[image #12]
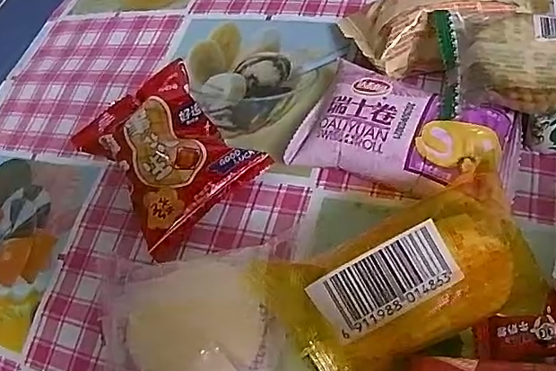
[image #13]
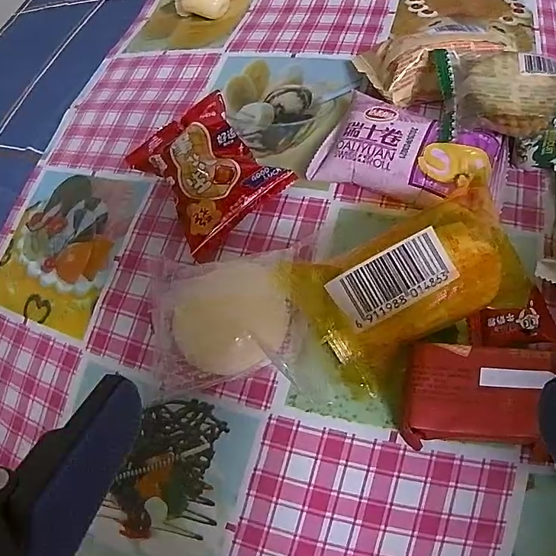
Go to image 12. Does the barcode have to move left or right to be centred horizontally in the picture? Left.
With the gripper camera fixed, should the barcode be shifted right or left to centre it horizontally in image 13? Left.
